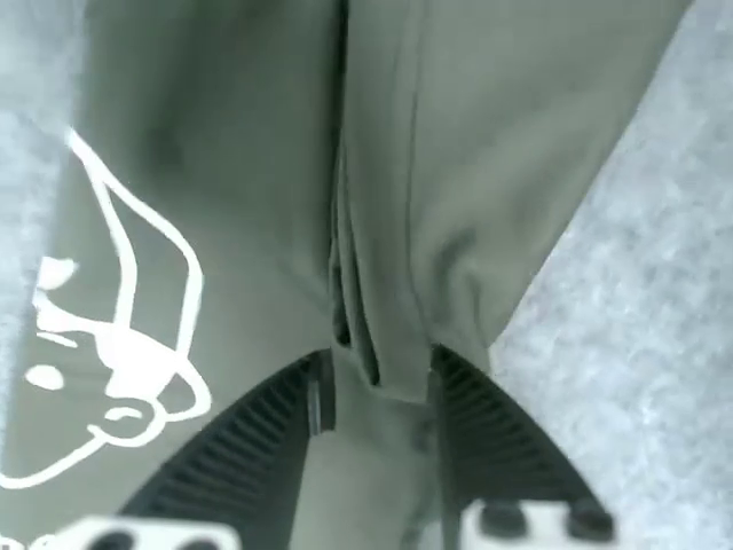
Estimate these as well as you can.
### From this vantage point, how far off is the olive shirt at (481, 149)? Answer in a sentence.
I'd estimate 4.9 inches.

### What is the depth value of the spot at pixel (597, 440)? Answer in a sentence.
It's about 7.7 inches away.

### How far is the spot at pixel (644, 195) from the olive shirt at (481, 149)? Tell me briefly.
Approximately 1.8 inches.

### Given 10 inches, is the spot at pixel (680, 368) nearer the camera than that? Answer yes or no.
Yes.

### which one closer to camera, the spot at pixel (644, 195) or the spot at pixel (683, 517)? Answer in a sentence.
The spot at pixel (644, 195) sits closer.

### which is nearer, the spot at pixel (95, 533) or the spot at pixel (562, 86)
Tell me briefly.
The spot at pixel (95, 533).

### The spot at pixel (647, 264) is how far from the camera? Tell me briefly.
Looks like 5.8 inches.

